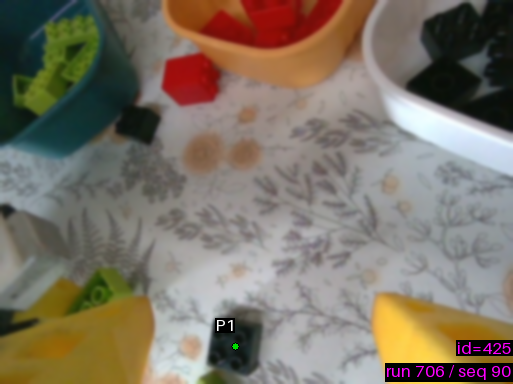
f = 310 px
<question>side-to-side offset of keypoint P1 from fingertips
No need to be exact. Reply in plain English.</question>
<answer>I need to move sideways to line up with keypoint P1, and the move is 17 millimeters to the left.</answer>
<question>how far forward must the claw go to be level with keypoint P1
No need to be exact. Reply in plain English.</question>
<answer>Measured along the approach axis, the fingertips are short of keypoint P1 by 80 millimeters.</answer>
